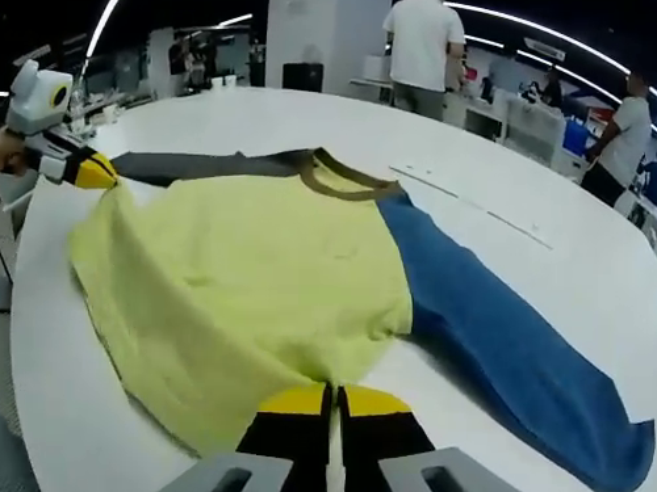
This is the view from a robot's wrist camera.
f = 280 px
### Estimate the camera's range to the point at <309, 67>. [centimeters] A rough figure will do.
232 centimeters

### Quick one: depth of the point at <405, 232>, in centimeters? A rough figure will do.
28 centimeters

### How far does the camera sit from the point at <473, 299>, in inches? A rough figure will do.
8 inches

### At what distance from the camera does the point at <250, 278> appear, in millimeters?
210 millimeters

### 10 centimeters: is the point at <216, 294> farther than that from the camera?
yep

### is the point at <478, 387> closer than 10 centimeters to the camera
nope

